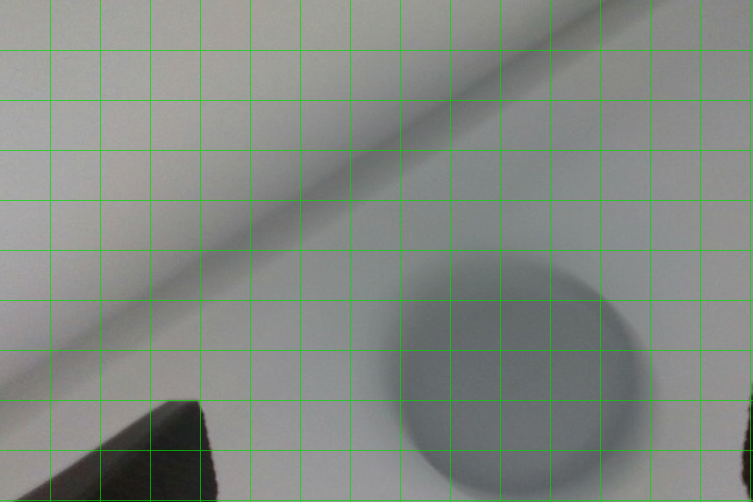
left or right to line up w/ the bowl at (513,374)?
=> right
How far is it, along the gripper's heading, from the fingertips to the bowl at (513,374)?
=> around 367 mm
